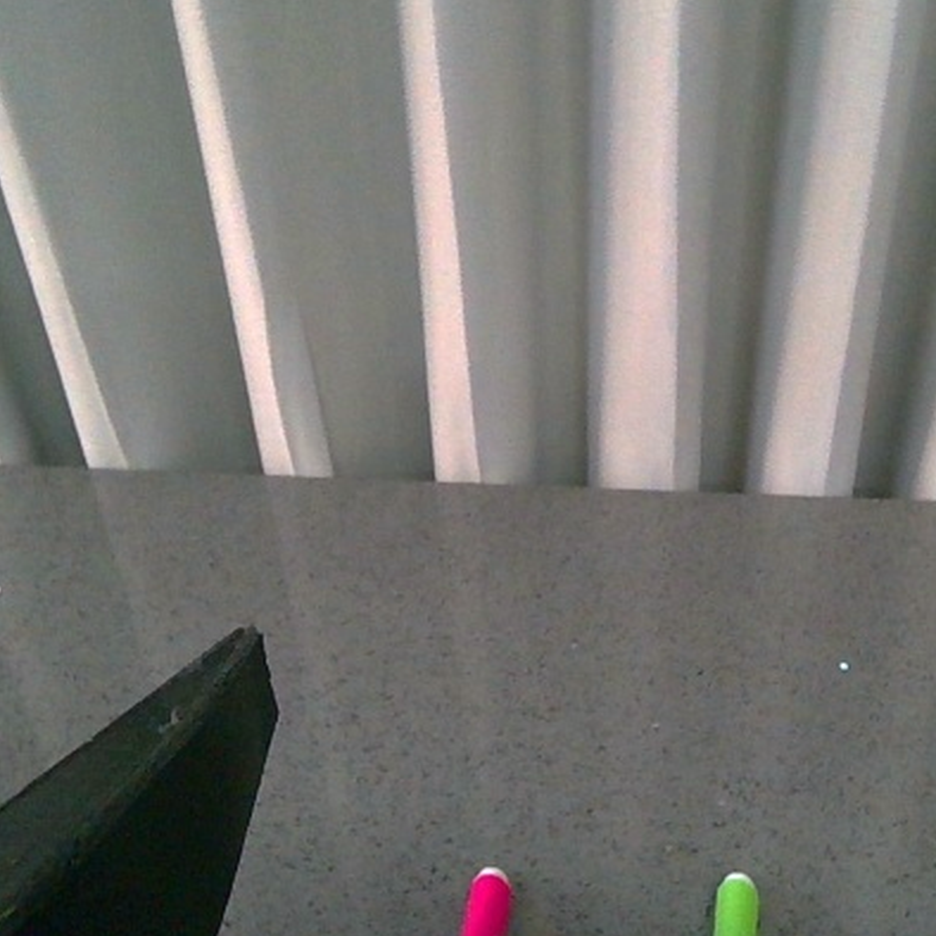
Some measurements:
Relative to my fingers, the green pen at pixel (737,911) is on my right.
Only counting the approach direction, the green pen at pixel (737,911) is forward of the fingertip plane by 0.15 metres.
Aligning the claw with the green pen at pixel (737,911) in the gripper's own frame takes 0.06 metres right and 0.26 metres down.
